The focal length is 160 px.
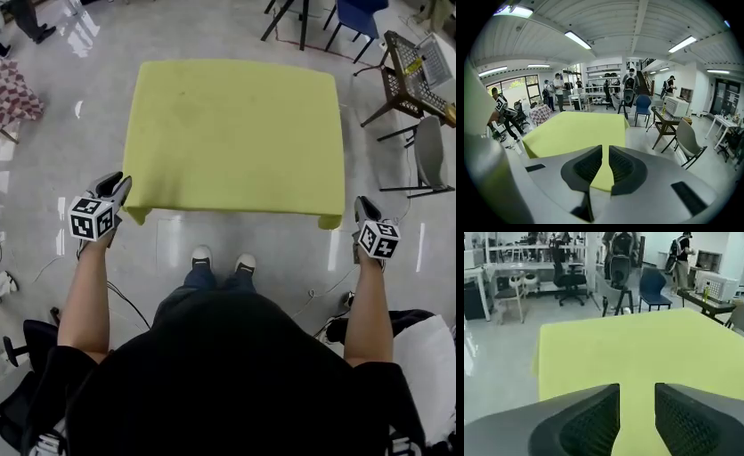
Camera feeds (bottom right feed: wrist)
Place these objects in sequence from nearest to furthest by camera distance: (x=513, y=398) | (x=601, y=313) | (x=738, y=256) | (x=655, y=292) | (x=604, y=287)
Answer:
(x=513, y=398)
(x=604, y=287)
(x=655, y=292)
(x=601, y=313)
(x=738, y=256)

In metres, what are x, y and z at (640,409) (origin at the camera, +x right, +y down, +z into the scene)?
(0.083, 0.165, 0.377)

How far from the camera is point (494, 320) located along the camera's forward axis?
8.385ft

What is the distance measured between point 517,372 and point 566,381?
4.942 ft

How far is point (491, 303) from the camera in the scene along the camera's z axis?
110.13 inches

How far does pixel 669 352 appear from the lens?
1.815 ft

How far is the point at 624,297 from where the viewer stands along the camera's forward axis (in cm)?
188.2

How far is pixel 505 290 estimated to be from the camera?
240.5 cm

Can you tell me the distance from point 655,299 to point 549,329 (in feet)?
6.49

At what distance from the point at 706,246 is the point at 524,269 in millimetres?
5844

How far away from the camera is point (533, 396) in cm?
145.8

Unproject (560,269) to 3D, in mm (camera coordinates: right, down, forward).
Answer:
(-903, -1424, 2882)

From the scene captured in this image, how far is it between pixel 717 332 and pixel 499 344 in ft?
7.96

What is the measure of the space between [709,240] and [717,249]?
47.2 cm

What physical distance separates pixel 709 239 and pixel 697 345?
586.3 centimetres

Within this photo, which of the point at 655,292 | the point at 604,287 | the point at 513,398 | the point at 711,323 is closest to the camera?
the point at 711,323

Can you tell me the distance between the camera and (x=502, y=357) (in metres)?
1.85

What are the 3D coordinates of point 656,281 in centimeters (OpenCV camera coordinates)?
(85.6, -101.6, 234.1)

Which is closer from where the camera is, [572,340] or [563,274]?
[572,340]

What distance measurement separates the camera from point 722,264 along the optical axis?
3.83 meters

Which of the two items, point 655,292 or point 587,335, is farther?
point 655,292

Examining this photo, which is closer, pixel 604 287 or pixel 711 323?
pixel 711 323

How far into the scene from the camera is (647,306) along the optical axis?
3.21 meters
